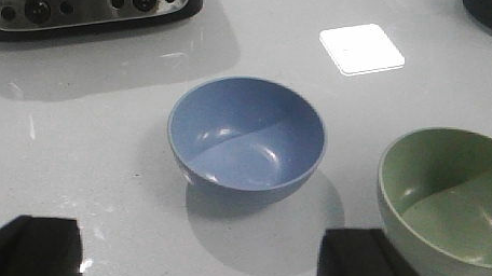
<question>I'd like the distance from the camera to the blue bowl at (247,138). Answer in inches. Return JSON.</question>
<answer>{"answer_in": 20.0}</answer>
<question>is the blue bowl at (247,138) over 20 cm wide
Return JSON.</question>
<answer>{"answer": false}</answer>
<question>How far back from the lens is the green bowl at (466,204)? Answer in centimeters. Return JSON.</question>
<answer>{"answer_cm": 45.6}</answer>
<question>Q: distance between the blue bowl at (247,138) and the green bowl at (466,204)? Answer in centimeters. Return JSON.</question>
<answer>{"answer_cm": 19.8}</answer>
